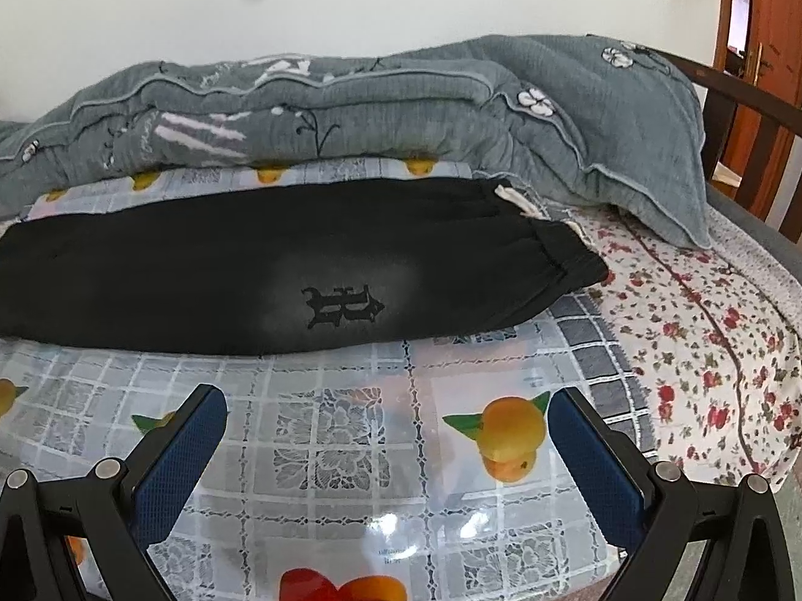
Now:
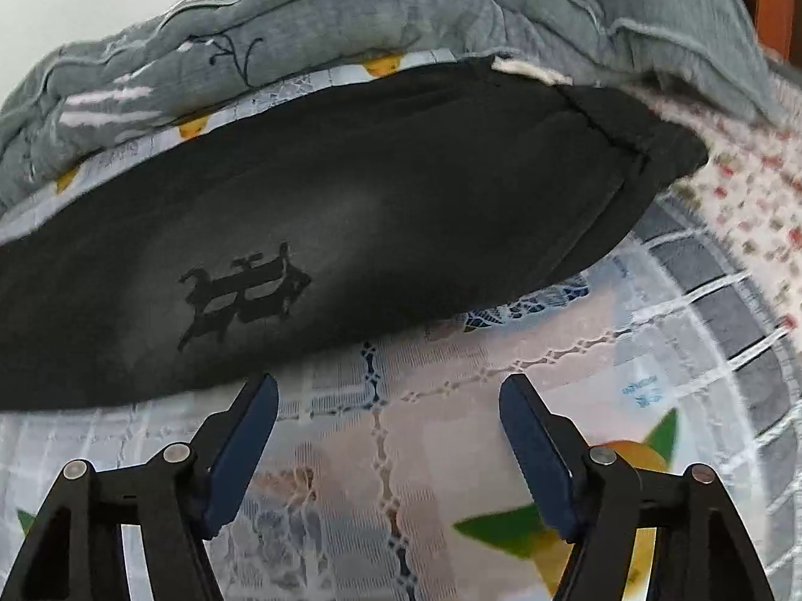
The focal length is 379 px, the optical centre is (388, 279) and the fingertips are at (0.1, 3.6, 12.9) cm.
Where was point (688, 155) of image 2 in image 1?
[592, 274]
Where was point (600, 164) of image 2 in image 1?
[538, 273]
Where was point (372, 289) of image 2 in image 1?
[413, 316]
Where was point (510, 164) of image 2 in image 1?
[488, 266]
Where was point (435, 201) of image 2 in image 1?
[446, 279]
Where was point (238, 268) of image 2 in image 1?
[338, 292]
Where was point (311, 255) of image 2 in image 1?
[382, 294]
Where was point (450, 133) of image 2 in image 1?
[460, 241]
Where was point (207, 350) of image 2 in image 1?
[328, 330]
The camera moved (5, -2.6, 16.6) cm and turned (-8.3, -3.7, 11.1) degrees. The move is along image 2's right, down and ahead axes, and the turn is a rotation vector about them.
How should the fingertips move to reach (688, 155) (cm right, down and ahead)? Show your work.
Match in image 1: (592, 274)
Lens distortion: too large to triangulate
Depth by eye ≈ 15.0 cm
Right of the camera ≈ 16.4 cm
Down from the camera ≈ -6.8 cm
Offset = (right, down, depth) - fingertips = (16.4, -6.8, 15.0) - (0.1, 3.6, 12.9) = (16.3, -10.4, 2.1) cm
Is that point where the fingertips would close? no
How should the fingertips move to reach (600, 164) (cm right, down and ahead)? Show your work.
Match in image 1: (538, 273)
Lens distortion: too large to triangulate
Depth by eye ≈ 16.5 cm
Right of the camera ≈ 10.8 cm
Down from the camera ≈ -5.9 cm
Offset = (right, down, depth) - fingertips = (10.8, -5.9, 16.5) - (0.1, 3.6, 12.9) = (10.7, -9.5, 3.6) cm
Is that point where the fingertips would close? no
